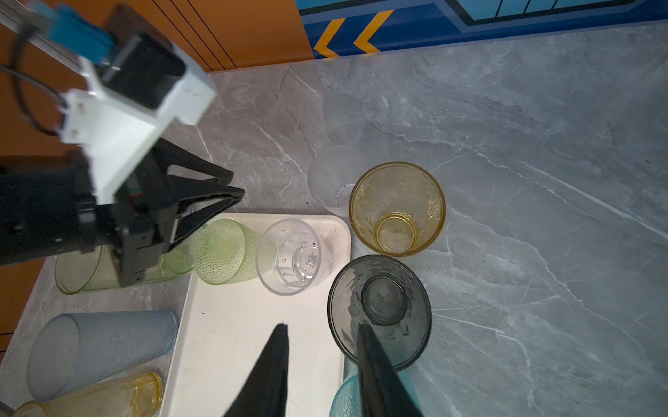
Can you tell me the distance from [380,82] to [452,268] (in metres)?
0.31

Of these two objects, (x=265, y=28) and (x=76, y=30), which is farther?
(x=265, y=28)

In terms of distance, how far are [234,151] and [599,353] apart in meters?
0.57

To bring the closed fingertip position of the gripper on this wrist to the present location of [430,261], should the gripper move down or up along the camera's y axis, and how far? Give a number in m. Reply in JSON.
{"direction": "down", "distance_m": 0.026}

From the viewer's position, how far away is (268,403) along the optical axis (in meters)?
0.06

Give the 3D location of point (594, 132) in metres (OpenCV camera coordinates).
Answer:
(0.351, -0.084, 0.306)

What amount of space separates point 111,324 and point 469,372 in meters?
0.45

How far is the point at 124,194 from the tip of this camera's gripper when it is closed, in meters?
0.14

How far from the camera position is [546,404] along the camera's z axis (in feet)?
0.81

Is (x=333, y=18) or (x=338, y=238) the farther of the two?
(x=333, y=18)

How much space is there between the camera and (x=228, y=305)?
1.232 ft

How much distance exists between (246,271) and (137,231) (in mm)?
172

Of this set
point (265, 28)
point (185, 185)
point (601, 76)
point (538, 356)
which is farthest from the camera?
point (265, 28)

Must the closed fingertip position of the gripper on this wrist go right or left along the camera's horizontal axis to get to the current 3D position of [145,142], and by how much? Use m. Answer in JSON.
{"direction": "left", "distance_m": 0.099}

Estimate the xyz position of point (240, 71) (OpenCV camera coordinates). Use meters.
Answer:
(-0.192, -0.276, 0.530)

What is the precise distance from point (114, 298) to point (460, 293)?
59.7 centimetres

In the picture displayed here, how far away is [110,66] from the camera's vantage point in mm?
106

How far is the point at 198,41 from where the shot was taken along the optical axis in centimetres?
51.6

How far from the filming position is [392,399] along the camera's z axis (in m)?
0.06

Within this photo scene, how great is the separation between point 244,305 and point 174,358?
0.13 metres

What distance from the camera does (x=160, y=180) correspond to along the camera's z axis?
15.6cm

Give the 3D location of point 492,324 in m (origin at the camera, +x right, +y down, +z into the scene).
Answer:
(0.198, 0.138, 0.279)

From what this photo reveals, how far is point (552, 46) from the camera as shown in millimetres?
353

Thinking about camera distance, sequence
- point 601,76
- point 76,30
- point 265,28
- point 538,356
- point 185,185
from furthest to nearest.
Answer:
point 265,28 → point 601,76 → point 538,356 → point 185,185 → point 76,30

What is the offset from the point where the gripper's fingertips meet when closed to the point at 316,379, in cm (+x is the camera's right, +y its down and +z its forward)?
(-1.2, 17.1, 21.7)

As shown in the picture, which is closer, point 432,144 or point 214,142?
point 432,144

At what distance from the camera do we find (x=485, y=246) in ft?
1.00
